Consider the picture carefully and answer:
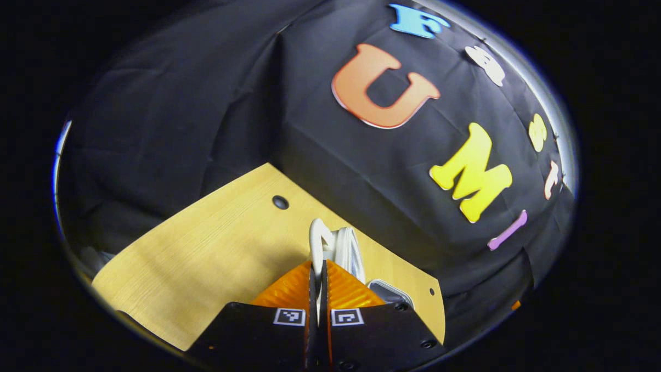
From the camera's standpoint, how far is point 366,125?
49.5 cm

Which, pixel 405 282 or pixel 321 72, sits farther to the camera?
pixel 405 282

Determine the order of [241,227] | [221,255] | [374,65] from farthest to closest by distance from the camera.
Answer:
[374,65] → [241,227] → [221,255]

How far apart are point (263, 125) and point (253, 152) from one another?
0.12m

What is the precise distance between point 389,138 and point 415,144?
0.283ft

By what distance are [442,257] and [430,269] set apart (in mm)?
100

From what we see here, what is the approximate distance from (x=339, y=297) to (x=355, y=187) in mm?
497

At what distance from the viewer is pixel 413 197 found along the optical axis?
21.13 inches

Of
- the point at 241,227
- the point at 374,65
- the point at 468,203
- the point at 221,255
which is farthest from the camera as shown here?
the point at 468,203

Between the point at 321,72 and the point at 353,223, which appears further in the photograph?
the point at 353,223

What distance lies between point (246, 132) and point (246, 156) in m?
0.11

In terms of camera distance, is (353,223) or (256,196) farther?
(353,223)

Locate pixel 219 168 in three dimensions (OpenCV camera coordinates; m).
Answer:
(-0.457, -0.086, 0.612)

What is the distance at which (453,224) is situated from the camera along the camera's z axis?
1.761 ft

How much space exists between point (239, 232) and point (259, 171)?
0.27 metres

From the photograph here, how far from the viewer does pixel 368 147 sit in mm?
515

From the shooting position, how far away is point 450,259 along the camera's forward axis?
59.8 centimetres

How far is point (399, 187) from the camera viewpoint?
1.766 feet

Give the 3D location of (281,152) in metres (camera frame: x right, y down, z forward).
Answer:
(-0.167, -0.133, 0.572)

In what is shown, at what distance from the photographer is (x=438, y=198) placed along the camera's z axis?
0.52 metres

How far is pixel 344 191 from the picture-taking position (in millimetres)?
581

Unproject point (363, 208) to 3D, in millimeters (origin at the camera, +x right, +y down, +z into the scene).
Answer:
(114, 87, 590)

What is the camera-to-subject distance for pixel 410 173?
1.689ft
